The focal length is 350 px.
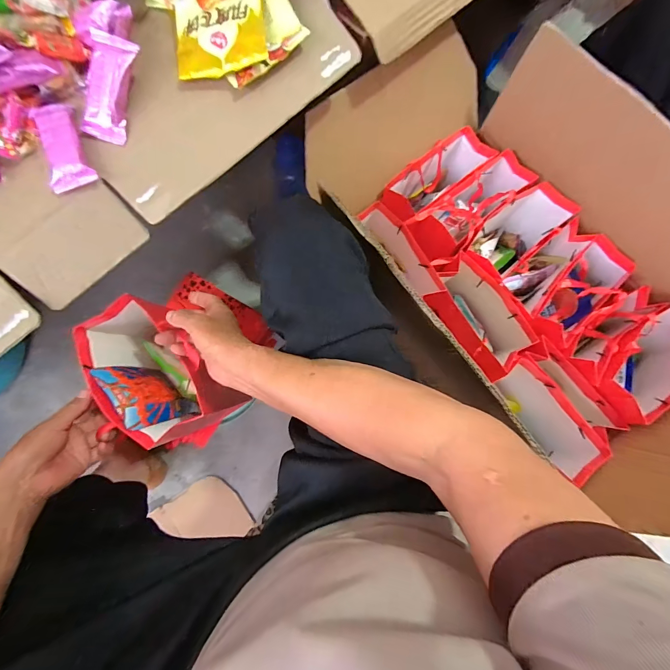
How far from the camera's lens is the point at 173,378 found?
51.3cm

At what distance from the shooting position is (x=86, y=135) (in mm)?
379

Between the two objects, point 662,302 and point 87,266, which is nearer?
point 87,266

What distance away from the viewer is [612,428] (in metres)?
0.545

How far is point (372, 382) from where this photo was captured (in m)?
0.305

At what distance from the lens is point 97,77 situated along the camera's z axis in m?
0.363

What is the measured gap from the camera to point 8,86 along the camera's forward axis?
35.9cm

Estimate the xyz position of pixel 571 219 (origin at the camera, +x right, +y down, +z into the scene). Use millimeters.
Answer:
(393, -192, 578)

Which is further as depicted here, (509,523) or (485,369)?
(485,369)

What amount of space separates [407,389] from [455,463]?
0.228 feet

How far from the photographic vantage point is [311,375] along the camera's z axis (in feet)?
1.062

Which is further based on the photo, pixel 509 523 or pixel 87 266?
pixel 87 266

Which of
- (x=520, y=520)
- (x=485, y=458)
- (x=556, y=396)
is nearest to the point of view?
(x=520, y=520)

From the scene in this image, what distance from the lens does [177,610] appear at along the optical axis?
350 millimetres

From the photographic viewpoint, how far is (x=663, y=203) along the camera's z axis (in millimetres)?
512

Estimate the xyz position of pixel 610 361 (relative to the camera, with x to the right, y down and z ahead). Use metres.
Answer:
(0.418, 0.041, 0.529)

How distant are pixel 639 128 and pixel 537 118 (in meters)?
0.143

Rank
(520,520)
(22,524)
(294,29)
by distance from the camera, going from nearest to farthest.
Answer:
(520,520)
(22,524)
(294,29)

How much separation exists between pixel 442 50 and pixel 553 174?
34.2 centimetres

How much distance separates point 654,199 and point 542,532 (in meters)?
0.586

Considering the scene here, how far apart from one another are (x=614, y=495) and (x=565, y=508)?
14.28 inches

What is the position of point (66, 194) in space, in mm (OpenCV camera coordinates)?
(-288, -151, 374)

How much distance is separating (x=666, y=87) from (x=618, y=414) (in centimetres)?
44.6
